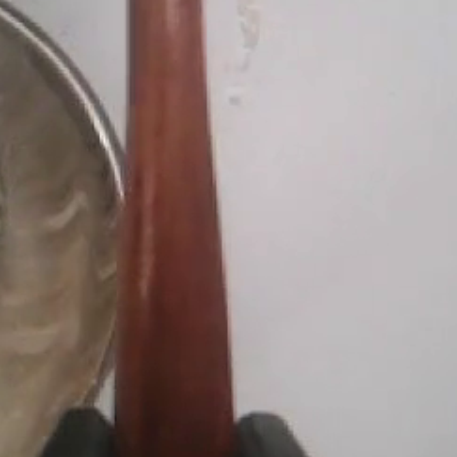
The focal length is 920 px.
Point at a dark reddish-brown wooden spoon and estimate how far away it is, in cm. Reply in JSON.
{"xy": [173, 414], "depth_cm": 11.1}
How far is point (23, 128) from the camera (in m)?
0.186
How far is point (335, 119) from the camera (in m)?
0.328
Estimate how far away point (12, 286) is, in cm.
21.0
